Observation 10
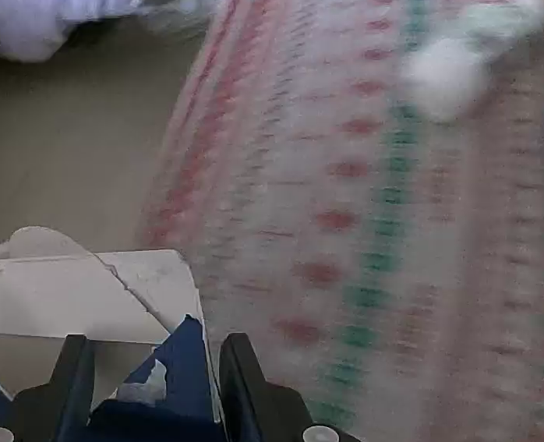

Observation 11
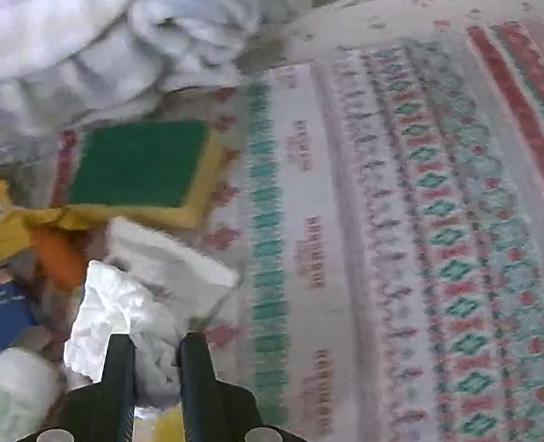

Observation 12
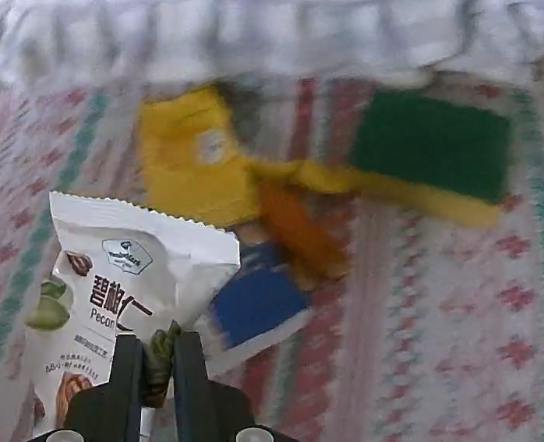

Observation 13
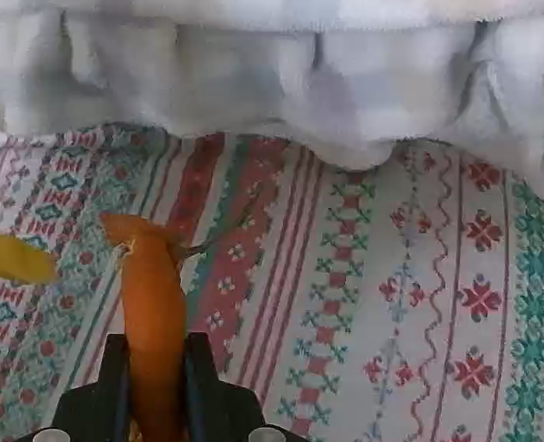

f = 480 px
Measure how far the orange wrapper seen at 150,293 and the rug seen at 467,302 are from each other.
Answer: 11.8 cm
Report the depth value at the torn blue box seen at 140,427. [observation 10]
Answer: 9.9 cm
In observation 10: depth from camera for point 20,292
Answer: 11.8 cm
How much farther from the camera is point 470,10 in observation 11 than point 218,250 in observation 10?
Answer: 5.9 cm
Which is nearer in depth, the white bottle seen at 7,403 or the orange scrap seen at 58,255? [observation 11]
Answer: The white bottle
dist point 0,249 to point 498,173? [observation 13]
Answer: 20.6 cm
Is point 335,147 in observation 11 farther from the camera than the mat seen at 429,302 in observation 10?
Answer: Yes
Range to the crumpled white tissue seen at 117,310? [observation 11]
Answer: 13.4 cm
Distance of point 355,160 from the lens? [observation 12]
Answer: 24.3 cm
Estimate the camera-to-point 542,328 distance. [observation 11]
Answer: 18.7 cm
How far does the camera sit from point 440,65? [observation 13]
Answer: 12.7 cm
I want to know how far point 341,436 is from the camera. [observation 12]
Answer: 19.4 cm
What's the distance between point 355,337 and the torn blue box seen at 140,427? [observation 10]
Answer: 11.1 cm
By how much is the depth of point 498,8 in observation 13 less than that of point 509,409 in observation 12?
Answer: 9.5 cm
